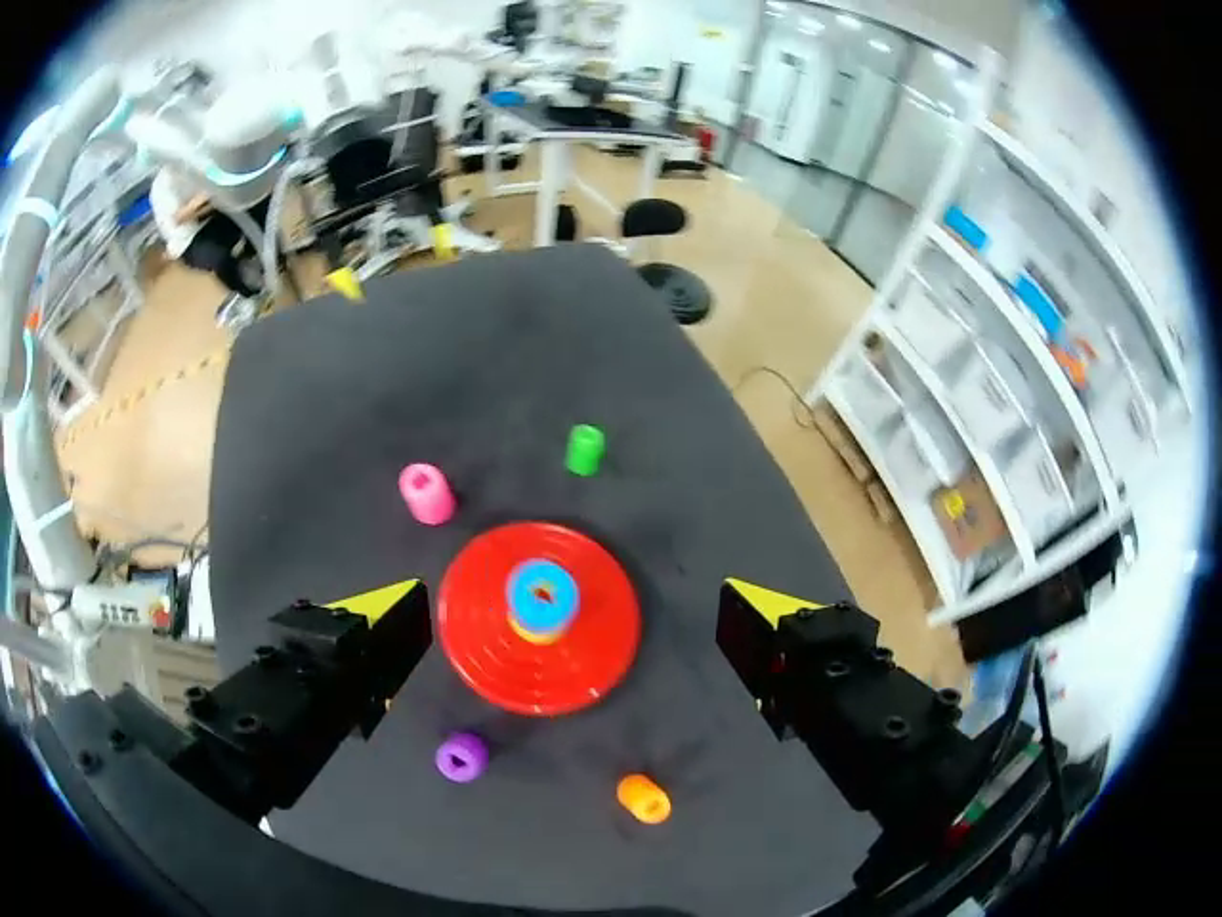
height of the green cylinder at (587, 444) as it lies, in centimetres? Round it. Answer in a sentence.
In this pose, the height of the green cylinder at (587, 444) is 5 cm.
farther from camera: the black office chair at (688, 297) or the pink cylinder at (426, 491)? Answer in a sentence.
Of the black office chair at (688, 297) and the pink cylinder at (426, 491), the one sitting further away is the black office chair.
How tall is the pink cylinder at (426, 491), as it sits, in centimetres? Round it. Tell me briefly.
The pink cylinder at (426, 491) stands 5 cm high.
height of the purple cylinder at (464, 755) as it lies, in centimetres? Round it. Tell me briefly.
The purple cylinder at (464, 755) rises 5 cm from the table.
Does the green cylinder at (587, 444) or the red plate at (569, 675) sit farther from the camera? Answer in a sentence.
Of the green cylinder at (587, 444) and the red plate at (569, 675), the one farther from the camera is the green cylinder.
